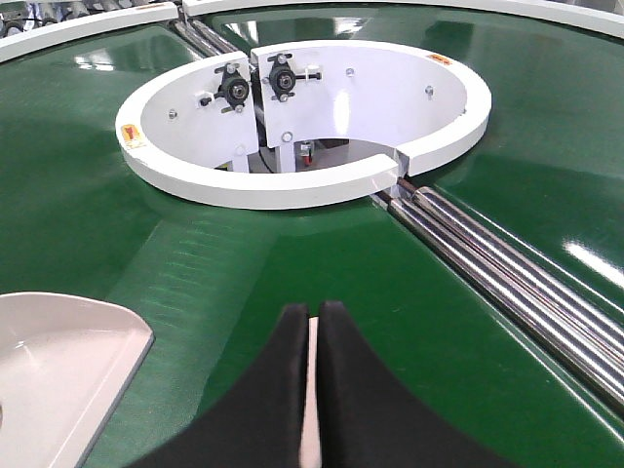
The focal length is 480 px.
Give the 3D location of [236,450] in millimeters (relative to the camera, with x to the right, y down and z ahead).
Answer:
(-10, 30, 63)

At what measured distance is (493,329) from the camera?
1.543ft

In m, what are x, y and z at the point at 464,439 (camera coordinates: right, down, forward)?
(0.031, 0.044, 0.097)

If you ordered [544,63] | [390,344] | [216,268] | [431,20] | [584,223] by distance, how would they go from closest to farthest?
1. [390,344]
2. [216,268]
3. [584,223]
4. [544,63]
5. [431,20]

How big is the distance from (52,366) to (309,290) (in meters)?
0.26

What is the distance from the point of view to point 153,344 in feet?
1.55

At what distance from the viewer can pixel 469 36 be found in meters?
1.22

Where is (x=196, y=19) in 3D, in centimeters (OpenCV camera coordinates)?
(-34.0, -59.3, 144.1)

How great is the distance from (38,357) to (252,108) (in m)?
0.74

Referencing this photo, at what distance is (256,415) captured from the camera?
76mm

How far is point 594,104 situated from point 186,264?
2.530ft

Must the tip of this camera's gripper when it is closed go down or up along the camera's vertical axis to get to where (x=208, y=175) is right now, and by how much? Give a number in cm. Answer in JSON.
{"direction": "up", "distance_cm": 8.8}

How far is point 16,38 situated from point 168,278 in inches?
39.84

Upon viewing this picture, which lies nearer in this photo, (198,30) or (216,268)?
(216,268)

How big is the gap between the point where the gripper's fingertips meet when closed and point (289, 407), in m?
0.04

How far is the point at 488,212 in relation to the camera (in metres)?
0.63

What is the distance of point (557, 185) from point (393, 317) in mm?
348

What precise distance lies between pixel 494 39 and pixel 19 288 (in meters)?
1.14

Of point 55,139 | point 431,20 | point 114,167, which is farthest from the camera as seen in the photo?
point 431,20

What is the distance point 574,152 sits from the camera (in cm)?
74.2

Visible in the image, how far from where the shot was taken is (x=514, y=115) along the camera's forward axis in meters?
0.85

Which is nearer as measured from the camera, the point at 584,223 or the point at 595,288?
the point at 595,288

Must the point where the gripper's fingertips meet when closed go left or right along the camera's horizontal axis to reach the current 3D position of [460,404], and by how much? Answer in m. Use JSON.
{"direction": "right", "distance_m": 0.125}

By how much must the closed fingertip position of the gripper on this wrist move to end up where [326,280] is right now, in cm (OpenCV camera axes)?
(1.6, 3.8, 41.2)

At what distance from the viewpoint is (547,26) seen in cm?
126.0

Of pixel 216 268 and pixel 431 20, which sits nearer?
pixel 216 268

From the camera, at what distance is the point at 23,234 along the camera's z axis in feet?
2.05
